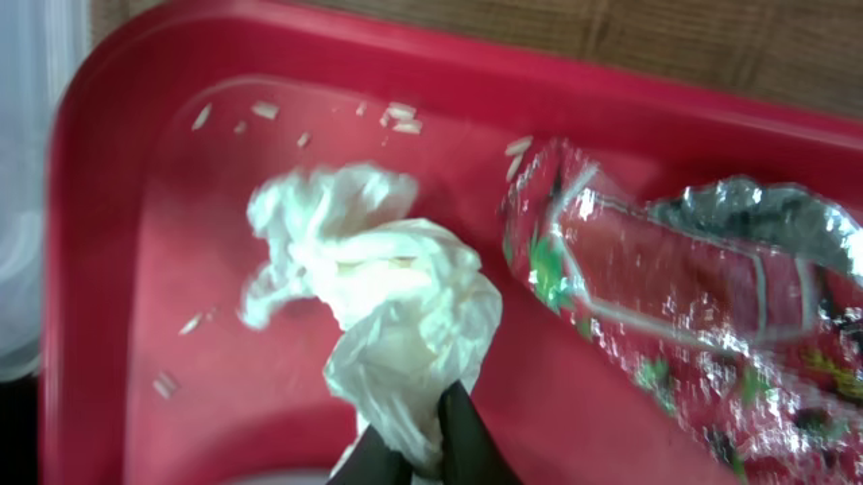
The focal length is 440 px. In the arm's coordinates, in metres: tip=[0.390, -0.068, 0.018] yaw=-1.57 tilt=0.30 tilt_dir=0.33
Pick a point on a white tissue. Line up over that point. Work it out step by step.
White tissue: at (384, 267)
Where the gripper would land: (438, 353)
Error right in the picture ≈ -0.011 m
Error up in the picture ≈ 0.027 m
Picture right, in the arm's axes = (cos(yaw), sin(yaw)) = (cos(-1.57), sin(-1.57)) = (0.001, -1.000)
Picture up, in the arm's axes = (-sin(yaw), cos(yaw)) = (1.000, 0.001)
Move = error right × picture right + error up × picture up = -0.011 × (0.001, -1.000) + 0.027 × (1.000, 0.001) = (0.027, 0.011) m
New position = tip + move = (0.390, -0.068) + (0.027, 0.011) = (0.417, -0.057) m
Length of the move = √(0.027² + 0.011²) = 0.029 m
Lined up to begin with (within 0.02 m)? 0.029 ≥ 0.02, so no
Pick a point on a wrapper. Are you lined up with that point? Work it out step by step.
Wrapper: at (699, 295)
Where the gripper would land: (438, 353)
Error right in the picture ≈ 0.059 m
Error up in the picture ≈ 0.022 m
Picture right, in the arm's axes = (cos(yaw), sin(yaw)) = (cos(-1.57), sin(-1.57)) = (0.001, -1.000)
Picture up, in the arm's axes = (-sin(yaw), cos(yaw)) = (1.000, 0.001)
Move = error right × picture right + error up × picture up = 0.059 × (0.001, -1.000) + 0.022 × (1.000, 0.001) = (0.022, -0.059) m
New position = tip + move = (0.390, -0.068) + (0.022, -0.059) = (0.412, -0.127) m
Length of the move = √(0.022² + (-0.059)²) = 0.063 m
Lined up (within 0.02 m)? 0.063 ≥ 0.02, so no
